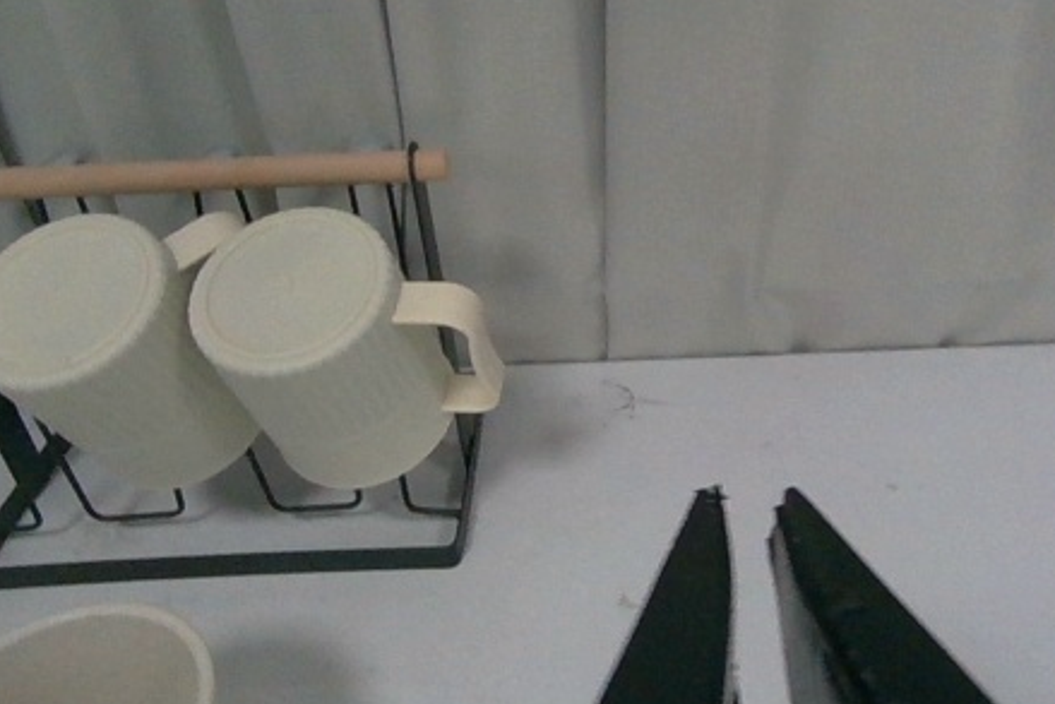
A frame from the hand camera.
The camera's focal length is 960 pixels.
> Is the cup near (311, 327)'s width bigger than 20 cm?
no
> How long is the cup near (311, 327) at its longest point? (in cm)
11.6 cm
